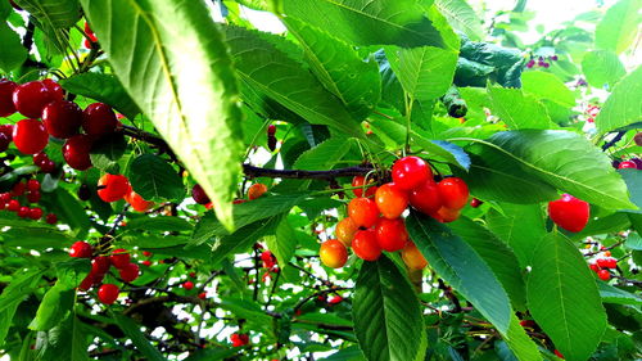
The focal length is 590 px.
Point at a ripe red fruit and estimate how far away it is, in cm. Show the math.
Location: (569, 212)
Edge pixels: (548, 204), (587, 220)
Span in pixels = √((587 - 548)² + (220 - 204)²) = 42 px
Actual span ≈ 2.3 cm
Depth = focal length × actual span / span in pixels = 590 × 2.3 / 42 = 32.3 cm
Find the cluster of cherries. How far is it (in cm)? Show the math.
Location: (389, 211)
Edge pixels: (321, 257), (457, 177)
Span in pixels = √((457 - 321)² + (257 - 177)²) = 158 px
Actual span ≈ 8.5 cm
Depth = focal length × actual span / span in pixels = 590 × 8.5 / 158 = 31.7 cm
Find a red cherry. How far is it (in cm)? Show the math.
Location: (32, 98)
Edge pixels: (14, 104), (53, 93)
Span in pixels = √((53 - 14)² + (104 - 93)²) = 41 px
Actual span ≈ 2.0 cm
Depth = focal length × actual span / span in pixels = 590 × 2.0 / 41 = 28.8 cm
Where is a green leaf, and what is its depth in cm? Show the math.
Location: (557, 163)
Edge pixels: (470, 139), (633, 204)
Span in pixels = √((633 - 470)² + (204 - 139)²) = 175 px
Actual span ≈ 8.4 cm
Depth = focal length × actual span / span in pixels = 590 × 8.4 / 175 = 28.3 cm
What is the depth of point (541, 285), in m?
0.351
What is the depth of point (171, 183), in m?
0.340
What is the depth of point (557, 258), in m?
0.347
